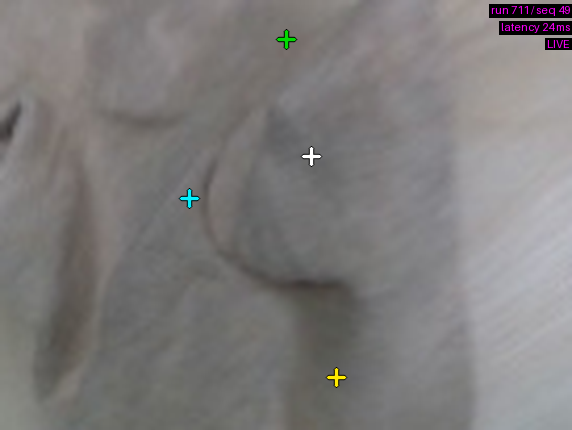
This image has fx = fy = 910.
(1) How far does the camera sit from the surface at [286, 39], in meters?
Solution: Approx. 0.19 metres.
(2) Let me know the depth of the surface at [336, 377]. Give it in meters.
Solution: Approx. 0.20 metres.
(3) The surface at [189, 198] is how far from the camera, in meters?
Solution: Approx. 0.19 metres.
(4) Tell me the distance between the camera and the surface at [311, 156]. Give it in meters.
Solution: Approx. 0.20 metres.
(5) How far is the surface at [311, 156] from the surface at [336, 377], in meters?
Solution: Approx. 0.05 metres.
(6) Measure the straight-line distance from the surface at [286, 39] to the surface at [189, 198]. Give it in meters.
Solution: Approx. 0.04 metres.
